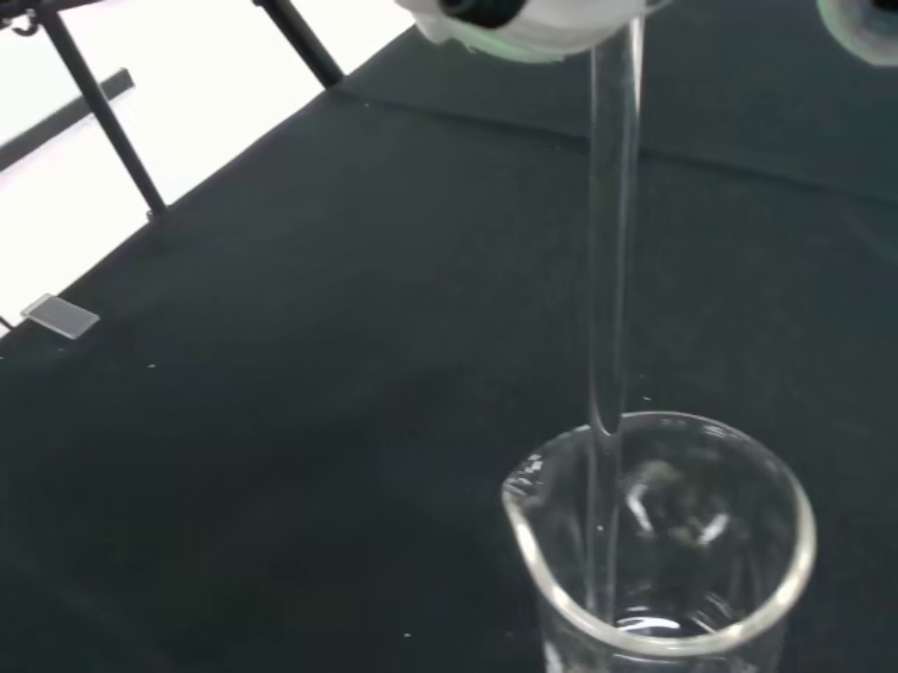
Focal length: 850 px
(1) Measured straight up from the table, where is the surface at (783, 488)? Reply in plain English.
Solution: It's 9.6 cm up.
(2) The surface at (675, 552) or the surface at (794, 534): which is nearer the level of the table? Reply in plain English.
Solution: The surface at (675, 552) is lower.
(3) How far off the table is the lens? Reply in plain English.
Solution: It's 27.5 cm up.
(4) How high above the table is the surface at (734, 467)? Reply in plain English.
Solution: It's 8.9 cm up.
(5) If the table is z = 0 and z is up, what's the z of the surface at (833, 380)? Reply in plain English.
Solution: Its height is 0.0 cm.
